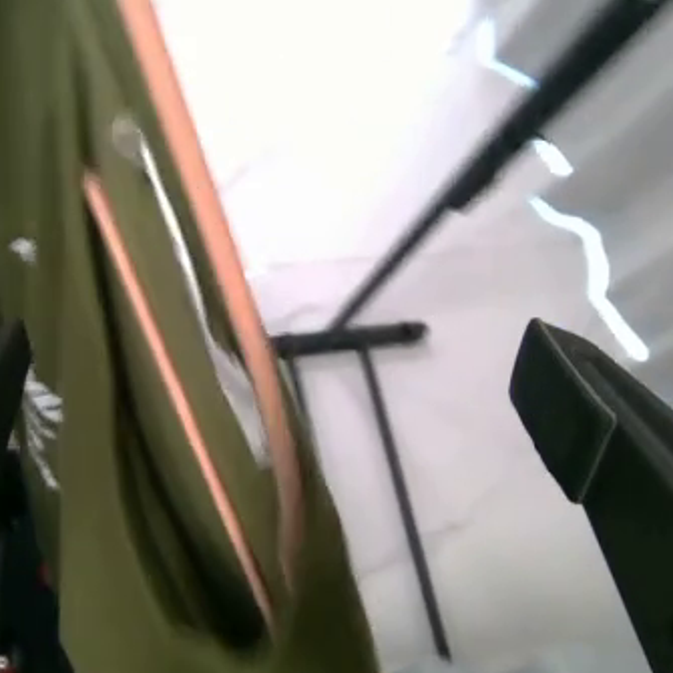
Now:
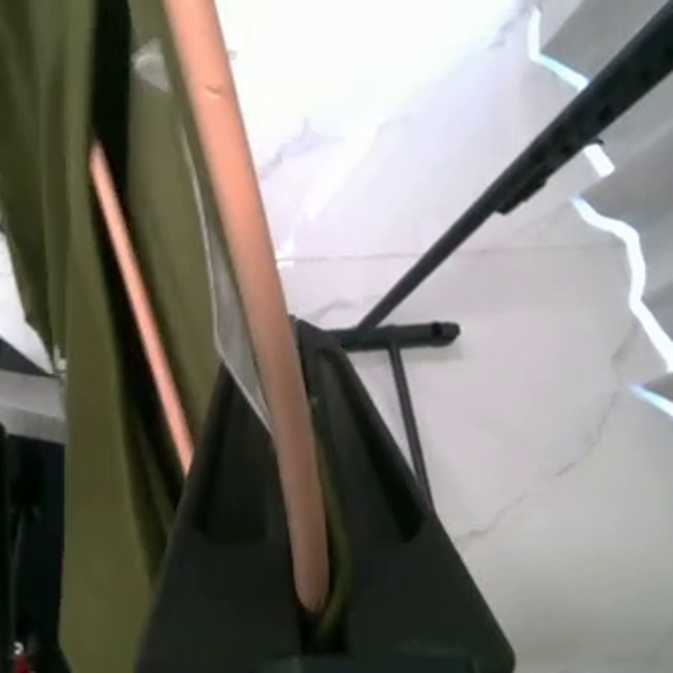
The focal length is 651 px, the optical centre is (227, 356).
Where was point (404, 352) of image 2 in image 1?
[374, 353]
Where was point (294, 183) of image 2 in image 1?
[260, 192]
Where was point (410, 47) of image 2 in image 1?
[368, 56]
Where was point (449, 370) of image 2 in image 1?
[421, 369]
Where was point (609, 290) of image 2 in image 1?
[570, 285]
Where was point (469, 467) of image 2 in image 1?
[443, 462]
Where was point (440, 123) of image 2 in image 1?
[401, 129]
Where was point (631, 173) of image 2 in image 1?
[585, 172]
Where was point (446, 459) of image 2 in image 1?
[421, 455]
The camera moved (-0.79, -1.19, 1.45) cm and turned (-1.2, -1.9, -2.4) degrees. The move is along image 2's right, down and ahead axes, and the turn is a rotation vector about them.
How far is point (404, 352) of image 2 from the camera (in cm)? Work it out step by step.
Same point in image 1: (374, 353)
Lens distortion: small
Without the rotation = (374, 353) rotated by (1.2, 1.9, 2.4) degrees = (397, 346)
Parallax in x = 397 − 404 = -7 px, too small to triangulate
Estimated depth ≈ 117.7 cm
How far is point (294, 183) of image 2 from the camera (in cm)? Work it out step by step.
Same point in image 1: (260, 192)
Lens distortion: small
Without the rotation = (260, 192) rotated by (1.2, 1.9, 2.4) degrees = (289, 179)
Parallax in x = 289 − 294 = -5 px, too small to triangulate
Estimated depth ≈ 124.0 cm
